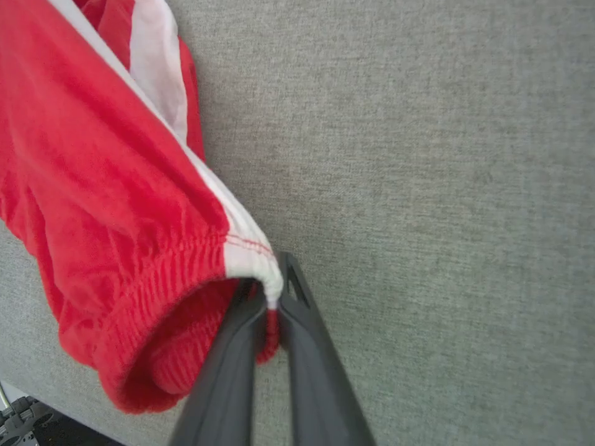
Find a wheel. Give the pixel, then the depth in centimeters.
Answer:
(7,421), 38.0 centimeters

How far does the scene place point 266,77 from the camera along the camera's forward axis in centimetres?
15.4

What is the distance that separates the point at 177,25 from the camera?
0.574 feet

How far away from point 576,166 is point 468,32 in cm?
7.2

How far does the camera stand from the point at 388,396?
0.418ft

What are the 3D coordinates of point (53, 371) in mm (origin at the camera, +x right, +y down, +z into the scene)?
(-154, 95, 178)

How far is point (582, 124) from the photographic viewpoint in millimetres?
122

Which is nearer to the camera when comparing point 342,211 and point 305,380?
point 305,380

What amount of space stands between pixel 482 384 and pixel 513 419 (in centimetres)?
1.6

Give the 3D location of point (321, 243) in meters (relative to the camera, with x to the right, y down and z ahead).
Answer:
(0.010, 0.009, 0.137)

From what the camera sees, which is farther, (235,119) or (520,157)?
(235,119)

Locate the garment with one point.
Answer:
[82,179]

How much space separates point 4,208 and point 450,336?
249 millimetres

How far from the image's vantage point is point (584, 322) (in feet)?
0.37

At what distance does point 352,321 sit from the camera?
0.433 feet

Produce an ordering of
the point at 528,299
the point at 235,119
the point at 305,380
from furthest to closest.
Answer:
1. the point at 235,119
2. the point at 528,299
3. the point at 305,380

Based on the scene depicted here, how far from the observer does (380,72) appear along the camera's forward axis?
0.14 meters

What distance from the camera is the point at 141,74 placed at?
0.15 m

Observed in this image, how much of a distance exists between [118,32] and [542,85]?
0.20m
